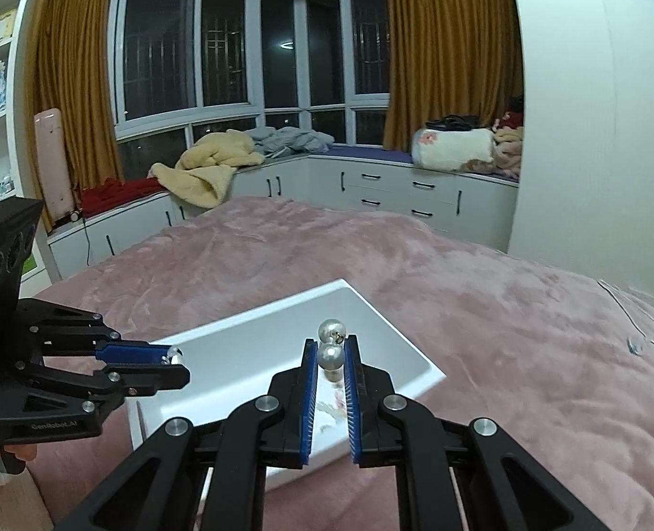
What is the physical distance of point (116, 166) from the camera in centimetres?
137.9

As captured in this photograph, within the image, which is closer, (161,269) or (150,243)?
(161,269)

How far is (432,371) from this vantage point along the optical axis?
0.836ft

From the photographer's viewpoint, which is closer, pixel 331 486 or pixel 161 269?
pixel 331 486

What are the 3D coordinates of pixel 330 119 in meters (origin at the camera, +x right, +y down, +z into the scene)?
(0.031, -1.364, 2.498)

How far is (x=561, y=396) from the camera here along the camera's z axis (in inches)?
11.13

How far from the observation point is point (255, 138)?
2098 millimetres

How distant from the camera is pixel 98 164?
1215mm

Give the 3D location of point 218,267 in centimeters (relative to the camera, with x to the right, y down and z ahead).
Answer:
(-26.0, 0.3, 66.9)

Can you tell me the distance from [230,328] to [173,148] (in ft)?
6.735

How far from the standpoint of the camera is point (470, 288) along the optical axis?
516 mm

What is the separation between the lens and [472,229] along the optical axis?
1.450 m

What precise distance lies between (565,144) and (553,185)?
0.569 feet

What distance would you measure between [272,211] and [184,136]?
4.948 feet

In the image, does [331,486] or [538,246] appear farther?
[538,246]

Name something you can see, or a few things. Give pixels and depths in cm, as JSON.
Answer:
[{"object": "double-pearl drop earring", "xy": [329, 346], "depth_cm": 11.4}]

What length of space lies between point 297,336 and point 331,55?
2.856 m

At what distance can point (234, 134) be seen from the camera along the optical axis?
1.653 m
